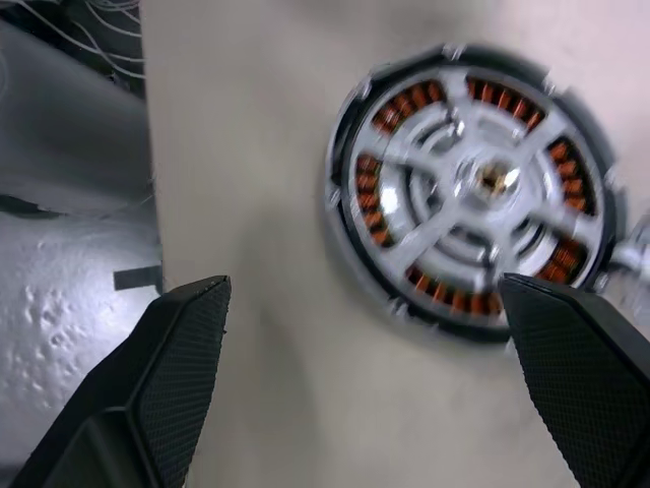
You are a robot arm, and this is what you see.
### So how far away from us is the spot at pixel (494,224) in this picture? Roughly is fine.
5 inches

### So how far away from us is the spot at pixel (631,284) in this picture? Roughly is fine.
5 inches

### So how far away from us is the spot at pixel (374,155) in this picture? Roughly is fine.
5 inches

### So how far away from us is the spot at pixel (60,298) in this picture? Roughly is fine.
30 inches

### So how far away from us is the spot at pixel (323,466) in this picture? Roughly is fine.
5 inches

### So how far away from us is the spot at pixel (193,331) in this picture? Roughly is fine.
3 inches

